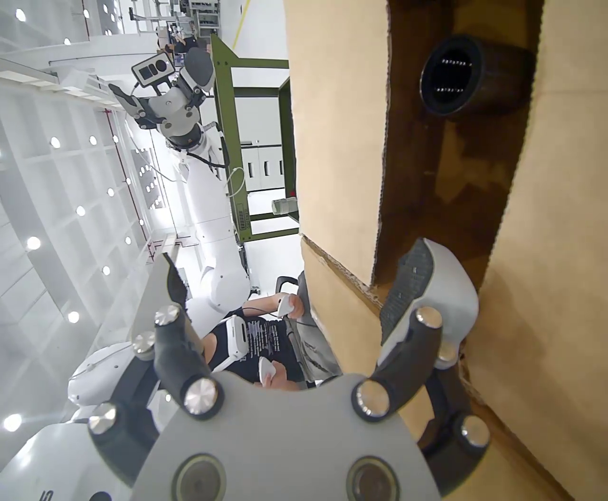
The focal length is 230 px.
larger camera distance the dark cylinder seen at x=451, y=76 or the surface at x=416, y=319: The dark cylinder seen at x=451, y=76
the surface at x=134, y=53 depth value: 3864 mm
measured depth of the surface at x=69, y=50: 3460 mm
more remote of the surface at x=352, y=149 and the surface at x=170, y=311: The surface at x=352, y=149
